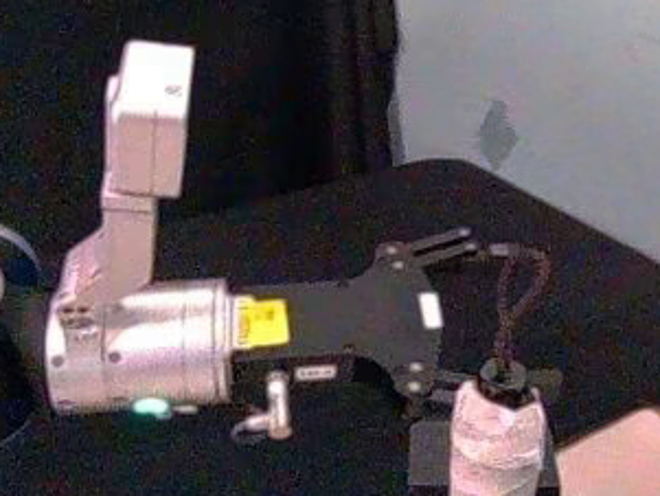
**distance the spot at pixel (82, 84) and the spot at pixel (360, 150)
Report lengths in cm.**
32 centimeters

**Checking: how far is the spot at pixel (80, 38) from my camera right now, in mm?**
897 millimeters

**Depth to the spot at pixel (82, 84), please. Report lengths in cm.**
92 centimeters

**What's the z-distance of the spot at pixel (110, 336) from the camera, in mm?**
386 millimeters

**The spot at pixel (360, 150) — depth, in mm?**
1045 millimeters

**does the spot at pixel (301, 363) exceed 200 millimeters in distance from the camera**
yes

